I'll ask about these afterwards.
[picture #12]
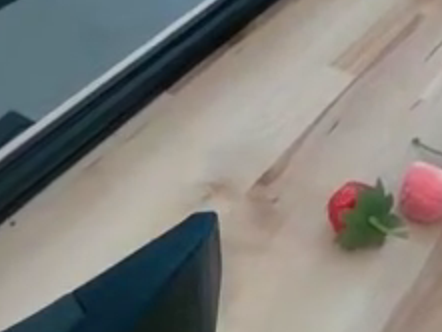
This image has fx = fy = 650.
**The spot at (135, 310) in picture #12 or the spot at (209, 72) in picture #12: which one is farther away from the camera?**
The spot at (209, 72) in picture #12

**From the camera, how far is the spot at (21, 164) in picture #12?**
374 mm

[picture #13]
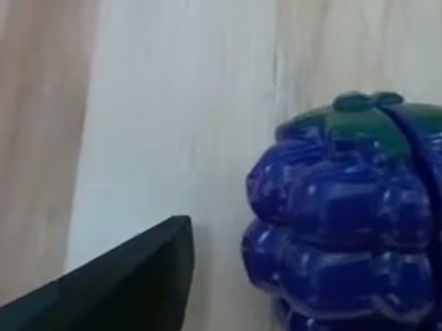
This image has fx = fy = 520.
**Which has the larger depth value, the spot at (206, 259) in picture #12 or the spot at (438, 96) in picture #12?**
The spot at (438, 96) in picture #12

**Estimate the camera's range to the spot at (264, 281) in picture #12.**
331 mm

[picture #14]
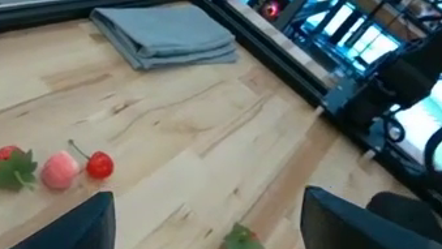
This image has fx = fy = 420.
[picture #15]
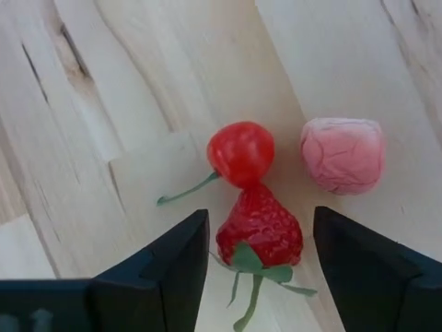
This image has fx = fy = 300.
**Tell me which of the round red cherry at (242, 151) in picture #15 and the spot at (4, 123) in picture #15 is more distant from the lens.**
The spot at (4, 123) in picture #15

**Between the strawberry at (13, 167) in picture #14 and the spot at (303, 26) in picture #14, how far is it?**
3022 mm

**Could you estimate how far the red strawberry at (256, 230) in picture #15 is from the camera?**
97 mm

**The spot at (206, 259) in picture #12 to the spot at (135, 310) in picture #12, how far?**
23 mm

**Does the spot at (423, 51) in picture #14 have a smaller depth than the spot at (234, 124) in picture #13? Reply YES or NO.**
NO

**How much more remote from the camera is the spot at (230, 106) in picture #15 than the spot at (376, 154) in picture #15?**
28 mm

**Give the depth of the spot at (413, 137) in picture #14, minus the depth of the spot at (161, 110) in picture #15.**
712 mm

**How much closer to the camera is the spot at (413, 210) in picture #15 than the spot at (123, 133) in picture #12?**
293 mm

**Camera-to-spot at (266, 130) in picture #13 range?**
125 mm

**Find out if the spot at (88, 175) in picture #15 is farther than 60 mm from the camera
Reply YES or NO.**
YES

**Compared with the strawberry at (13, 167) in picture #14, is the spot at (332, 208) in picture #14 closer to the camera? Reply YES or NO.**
YES

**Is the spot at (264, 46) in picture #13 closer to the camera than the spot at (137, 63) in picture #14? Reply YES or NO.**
YES

